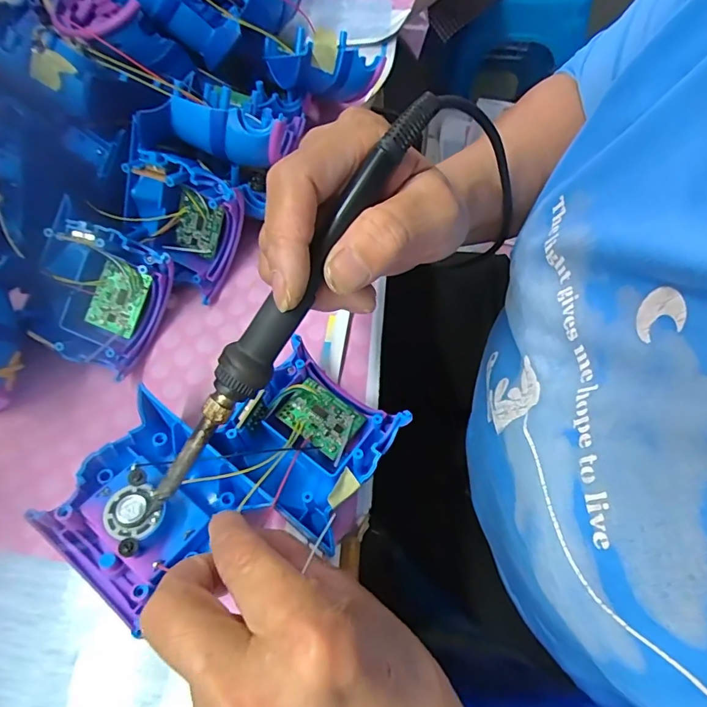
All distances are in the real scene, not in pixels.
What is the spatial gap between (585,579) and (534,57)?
64.10 inches

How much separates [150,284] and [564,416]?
9.74 inches

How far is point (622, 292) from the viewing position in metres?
0.203

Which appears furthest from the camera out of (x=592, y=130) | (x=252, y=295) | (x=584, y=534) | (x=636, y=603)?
(x=252, y=295)

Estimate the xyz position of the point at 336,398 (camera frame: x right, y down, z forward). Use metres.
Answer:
(-0.010, 0.026, 0.270)

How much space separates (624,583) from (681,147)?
17.1cm

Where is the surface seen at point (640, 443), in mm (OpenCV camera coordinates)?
(108, 34, 176)

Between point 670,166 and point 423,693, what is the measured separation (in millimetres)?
221

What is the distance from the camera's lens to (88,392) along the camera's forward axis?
0.289 metres

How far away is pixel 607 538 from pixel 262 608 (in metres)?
0.132

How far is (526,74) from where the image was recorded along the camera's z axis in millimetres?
1434

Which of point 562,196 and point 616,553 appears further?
point 562,196

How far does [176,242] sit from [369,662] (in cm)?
27.1

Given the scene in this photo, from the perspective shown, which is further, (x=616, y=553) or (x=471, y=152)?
(x=471, y=152)

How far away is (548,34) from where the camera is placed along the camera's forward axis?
1.017 m

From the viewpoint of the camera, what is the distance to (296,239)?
17.0 cm

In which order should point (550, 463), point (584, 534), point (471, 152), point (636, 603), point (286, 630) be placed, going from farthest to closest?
point (471, 152), point (550, 463), point (584, 534), point (636, 603), point (286, 630)

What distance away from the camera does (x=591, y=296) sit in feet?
0.722

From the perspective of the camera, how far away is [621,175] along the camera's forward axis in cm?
21.5

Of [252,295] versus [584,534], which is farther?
[252,295]

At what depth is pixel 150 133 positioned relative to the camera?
0.890 ft

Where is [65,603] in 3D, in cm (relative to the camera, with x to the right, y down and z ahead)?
(-14.6, 12.7, 23.5)

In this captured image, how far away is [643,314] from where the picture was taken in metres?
0.192
